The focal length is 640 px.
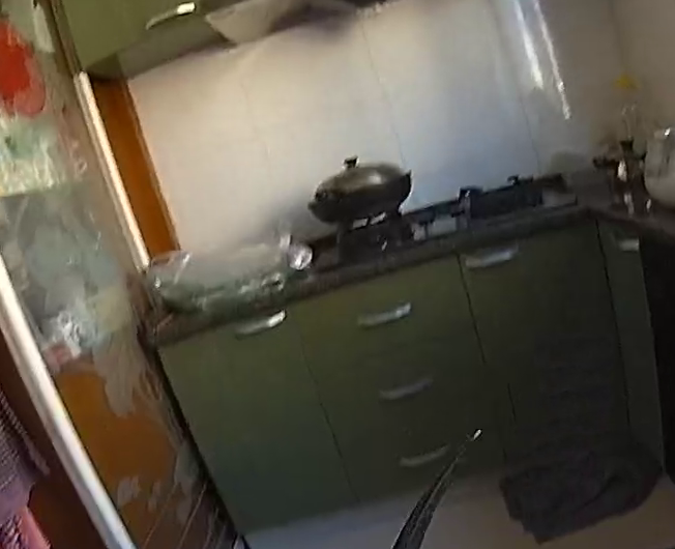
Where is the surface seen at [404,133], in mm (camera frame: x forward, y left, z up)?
(2162, -220, 493)

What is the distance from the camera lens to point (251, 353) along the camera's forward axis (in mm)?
1754

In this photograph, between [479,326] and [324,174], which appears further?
[324,174]

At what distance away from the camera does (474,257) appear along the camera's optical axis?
5.505 ft

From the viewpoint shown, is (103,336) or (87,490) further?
(103,336)

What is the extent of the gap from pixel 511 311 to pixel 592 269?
0.257 metres

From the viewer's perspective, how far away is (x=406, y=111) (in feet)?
7.061

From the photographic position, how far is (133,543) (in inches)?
51.59

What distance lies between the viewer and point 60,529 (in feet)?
4.201

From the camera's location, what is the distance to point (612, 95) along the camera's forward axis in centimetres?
209.1

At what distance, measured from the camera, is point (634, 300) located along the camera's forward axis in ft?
4.934

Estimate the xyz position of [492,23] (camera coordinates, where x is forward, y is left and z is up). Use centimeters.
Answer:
(208.9, -51.4, 90.9)

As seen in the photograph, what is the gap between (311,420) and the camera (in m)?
1.794

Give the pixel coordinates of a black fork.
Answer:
[419,531]

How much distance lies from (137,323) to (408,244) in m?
0.795

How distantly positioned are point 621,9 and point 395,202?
111.4 centimetres

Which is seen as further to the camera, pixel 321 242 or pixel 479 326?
pixel 321 242

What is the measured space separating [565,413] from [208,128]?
150.7 cm
